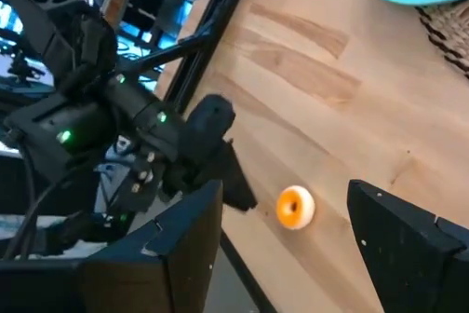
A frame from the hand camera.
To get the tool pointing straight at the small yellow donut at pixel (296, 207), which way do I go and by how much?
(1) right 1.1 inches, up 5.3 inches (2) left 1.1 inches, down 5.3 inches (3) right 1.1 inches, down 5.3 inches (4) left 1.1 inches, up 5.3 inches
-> (3)
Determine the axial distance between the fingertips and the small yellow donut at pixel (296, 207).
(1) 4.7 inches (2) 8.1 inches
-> (2)
